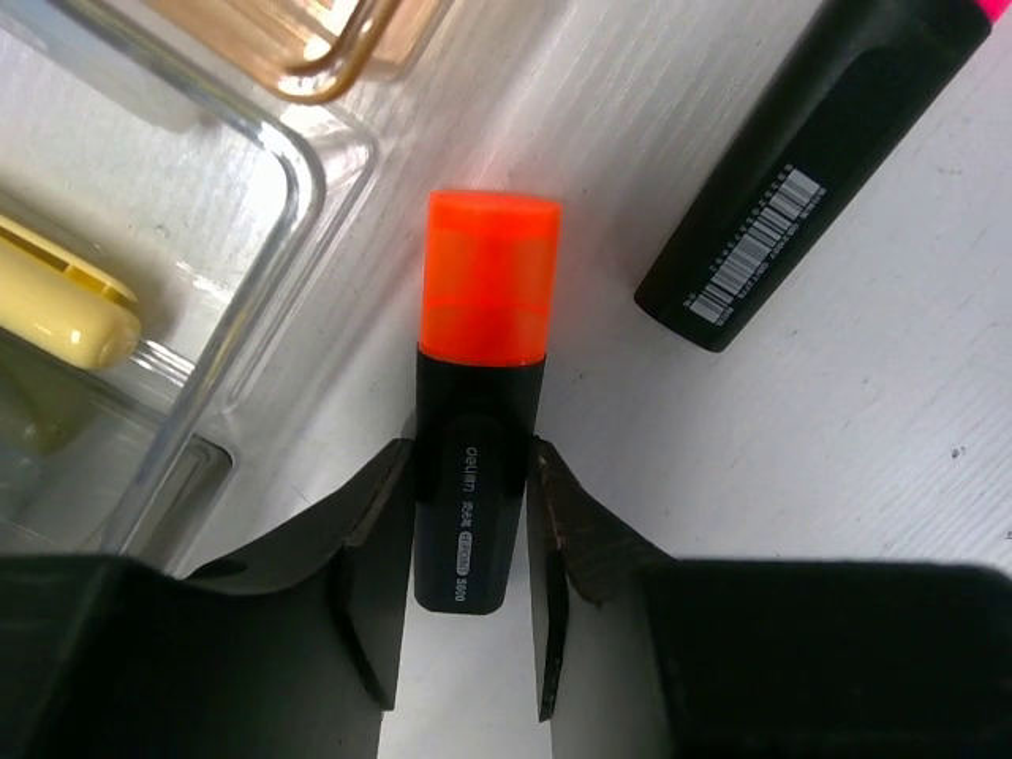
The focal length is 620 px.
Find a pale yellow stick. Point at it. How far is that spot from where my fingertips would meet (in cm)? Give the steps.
Where the fingertips would meet: at (471, 455), depth: about 14.9 cm
Pale yellow stick: at (64, 309), depth: about 11.5 cm
Ahead = object depth - fingertip depth = 11.5 - 14.9 = -3.4 cm
Right of the fingertips: about -7.5 cm
Down from the fingertips: about -3.1 cm
Distance = sqrt(ahead^2 + right^2 + down^2) = sqrt((-3.4)^2 + (-7.5)^2 + (-3.1)^2) = 8.8 cm
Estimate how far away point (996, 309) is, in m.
0.141
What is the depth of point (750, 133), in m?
0.117
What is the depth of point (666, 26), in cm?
11.6
